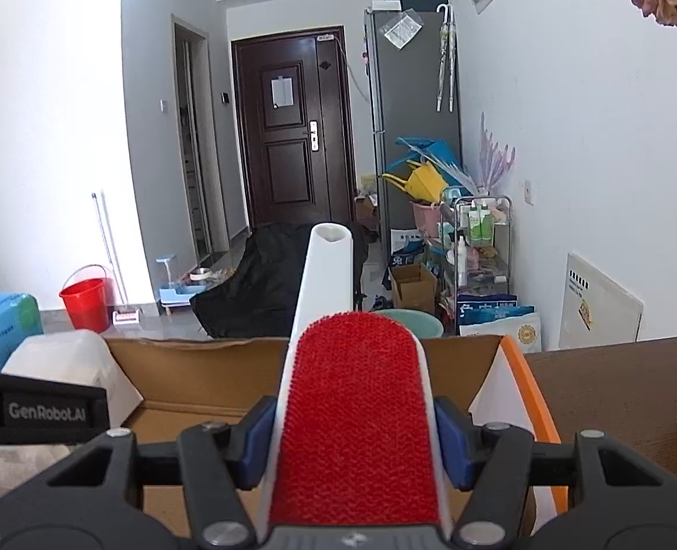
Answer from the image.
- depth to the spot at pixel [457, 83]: 2.51 metres
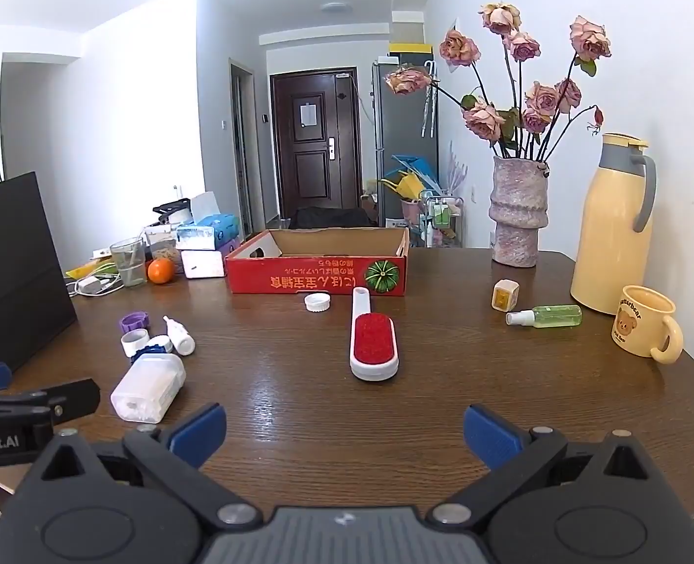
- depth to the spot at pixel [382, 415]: 0.35 metres
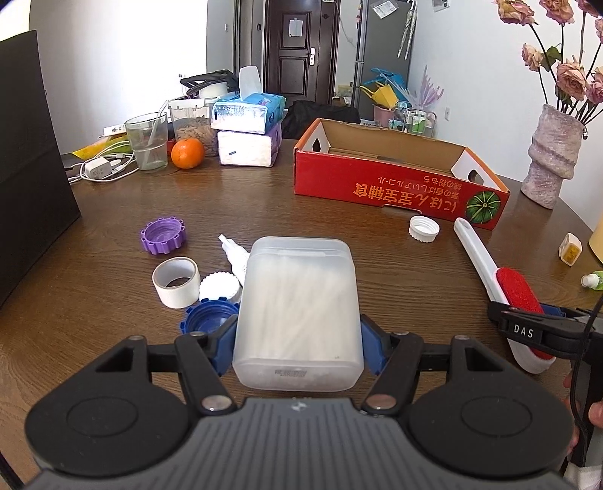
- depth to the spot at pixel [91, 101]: 2.30 metres
